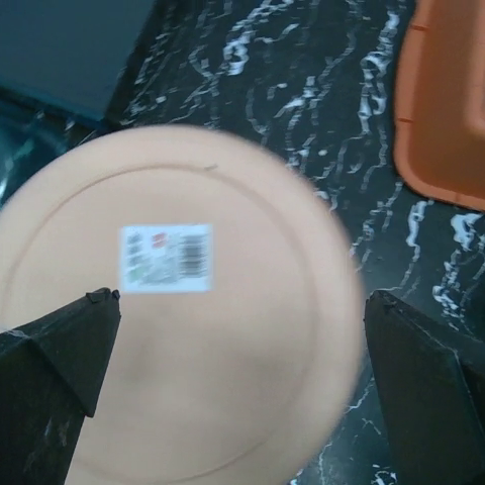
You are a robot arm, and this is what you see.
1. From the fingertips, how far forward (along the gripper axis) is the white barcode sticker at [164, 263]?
1.9 inches
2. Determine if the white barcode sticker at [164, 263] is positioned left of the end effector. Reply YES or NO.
YES
